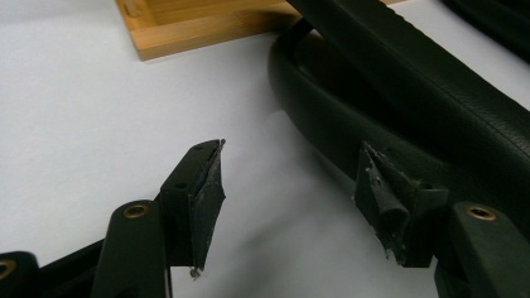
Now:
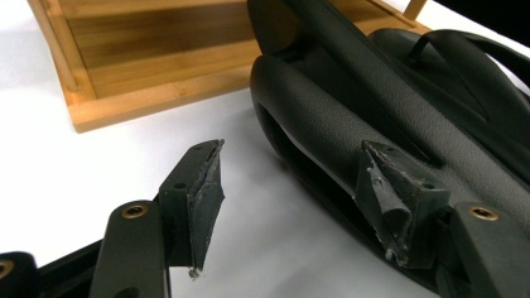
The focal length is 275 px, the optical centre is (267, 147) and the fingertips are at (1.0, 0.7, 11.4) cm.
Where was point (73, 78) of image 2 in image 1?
[132, 3]
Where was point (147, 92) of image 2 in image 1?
[208, 21]
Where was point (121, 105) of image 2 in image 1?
[184, 32]
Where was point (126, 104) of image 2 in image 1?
[189, 31]
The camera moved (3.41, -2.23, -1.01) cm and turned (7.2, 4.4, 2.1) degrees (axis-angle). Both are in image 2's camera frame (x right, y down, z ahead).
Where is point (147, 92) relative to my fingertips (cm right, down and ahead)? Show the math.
Match in image 1: (208, 21)
Lens distortion: small
Corrected for the turn = (208, 21) rotated by (-7.2, -4.4, -2.1) degrees = (185, 61)
Parallax in x = 185 - 147 = 38 px
Pixels from centre = 185 - 267 = -82 px
Depth = (focal length * move right - pixels from centre * move ahead) / parallax = (275 * 3.41 - (-82) * (-1.01)) / 38 = (937.75 - 82.82) / 38 = 854.93 / 38 = 22.5 cm
Right of the camera = (x - centre x) * depth / focal length = (147 - 267) * 22.5 / 275 = -9.8 cm
Down from the camera = (y - centre y) * depth / focal length = (92 - 147) * 22.5 / 275 = -4.5 cm
From the fingertips = (right, down, depth) - fingertips = (-9.8, -4.5, 22.5) - (1.0, 0.7, 11.4) = (-10.8, -5.2, 11.1) cm
If I closed now, would that point be between the fingertips? no
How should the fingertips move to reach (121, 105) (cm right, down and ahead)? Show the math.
Match in image 1: (184, 32)
Lens distortion: small
Corrected for the turn = (184, 32) rotated by (-7.2, -4.4, -2.1) degrees = (161, 72)
Parallax in x = 161 - 121 = 40 px
Pixels from centre = 161 - 267 = -106 px
Depth = (focal length * move right - pixels from centre * move ahead) / parallax = (275 * 3.41 - (-106) * (-1.01)) / 40 = (937.75 - 107.06) / 40 = 830.69 / 40 = 20.8 cm
Right of the camera = (x - centre x) * depth / focal length = (121 - 267) * 20.8 / 275 = -11.0 cm
Down from the camera = (y - centre y) * depth / focal length = (105 - 147) * 20.8 / 275 = -3.2 cm
From the fingertips = (right, down, depth) - fingertips = (-11.0, -3.2, 20.8) - (1.0, 0.7, 11.4) = (-12.0, -3.9, 9.4) cm
If I closed now, would that point be between the fingertips? no
